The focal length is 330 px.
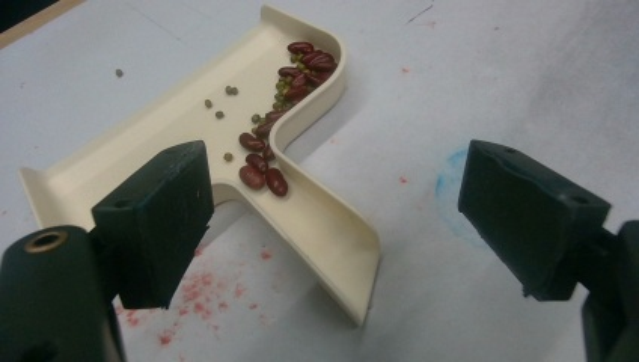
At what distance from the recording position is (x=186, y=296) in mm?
134

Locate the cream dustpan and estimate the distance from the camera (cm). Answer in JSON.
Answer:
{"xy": [302, 204], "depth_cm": 14.8}

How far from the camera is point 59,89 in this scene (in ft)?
0.78

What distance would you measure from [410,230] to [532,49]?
0.12 meters

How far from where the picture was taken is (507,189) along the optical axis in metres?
0.08

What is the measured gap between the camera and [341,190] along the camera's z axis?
147mm

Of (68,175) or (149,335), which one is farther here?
(68,175)

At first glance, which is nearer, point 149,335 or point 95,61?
point 149,335

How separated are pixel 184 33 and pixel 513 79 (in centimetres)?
22.3

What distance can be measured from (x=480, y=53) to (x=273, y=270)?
0.514 feet

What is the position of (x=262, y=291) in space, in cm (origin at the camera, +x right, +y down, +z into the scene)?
(-2.2, 4.4, 13.0)

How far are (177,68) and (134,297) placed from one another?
0.19 meters

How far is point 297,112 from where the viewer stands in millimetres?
158

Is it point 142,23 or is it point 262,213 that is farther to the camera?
point 142,23

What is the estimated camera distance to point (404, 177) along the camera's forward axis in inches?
5.71

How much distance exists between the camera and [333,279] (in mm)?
127

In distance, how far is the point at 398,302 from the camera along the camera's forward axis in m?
0.12

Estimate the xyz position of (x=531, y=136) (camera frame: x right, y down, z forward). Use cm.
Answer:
(9.5, -2.0, 14.4)

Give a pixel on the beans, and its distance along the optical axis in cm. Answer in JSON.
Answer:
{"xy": [291, 83], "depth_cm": 18.4}
